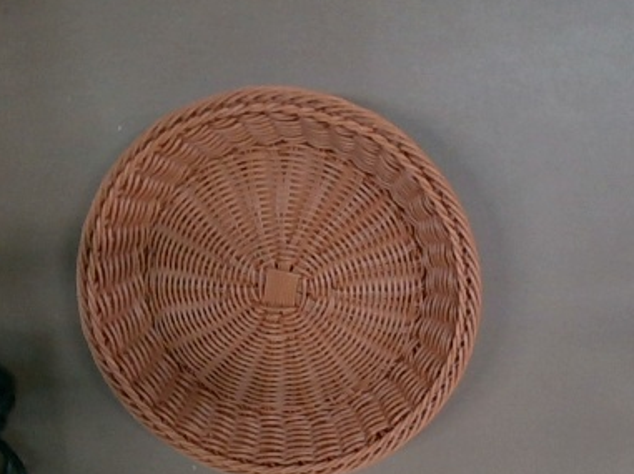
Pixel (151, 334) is 1.8cm above the table.
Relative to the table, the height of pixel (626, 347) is 0.0cm.
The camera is 50.9cm above the table.
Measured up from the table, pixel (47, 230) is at 0.0cm.
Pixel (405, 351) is 1.9cm above the table.
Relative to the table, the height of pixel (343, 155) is 2.3cm.
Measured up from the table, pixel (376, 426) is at 3.9cm.
